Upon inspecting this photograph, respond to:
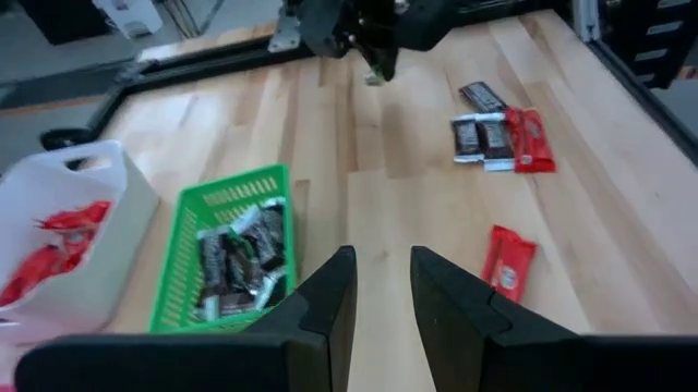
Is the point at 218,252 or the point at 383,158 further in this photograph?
the point at 383,158

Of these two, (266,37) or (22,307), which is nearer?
(22,307)

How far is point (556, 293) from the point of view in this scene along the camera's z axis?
0.27 metres

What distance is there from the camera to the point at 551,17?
20.28 inches

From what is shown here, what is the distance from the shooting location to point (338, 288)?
3.00 inches

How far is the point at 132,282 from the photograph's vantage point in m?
0.36

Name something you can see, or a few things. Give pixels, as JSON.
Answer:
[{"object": "candy", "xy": [375, 74]}]

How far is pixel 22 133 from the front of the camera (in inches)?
103.20

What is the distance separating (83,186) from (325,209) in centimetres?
31.1

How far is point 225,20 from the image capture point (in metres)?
3.06

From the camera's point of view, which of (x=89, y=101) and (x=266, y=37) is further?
(x=89, y=101)

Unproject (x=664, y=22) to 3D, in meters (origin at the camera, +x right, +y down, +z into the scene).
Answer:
(0.476, -0.270, 0.534)

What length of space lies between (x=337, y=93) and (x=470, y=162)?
226 mm

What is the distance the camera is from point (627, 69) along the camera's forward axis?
409 mm

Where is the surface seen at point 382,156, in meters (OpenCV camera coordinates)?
(0.034, -0.049, 0.402)

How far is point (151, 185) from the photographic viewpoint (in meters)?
0.46

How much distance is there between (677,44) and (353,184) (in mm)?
591

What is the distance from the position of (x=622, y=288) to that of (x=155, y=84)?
715 millimetres
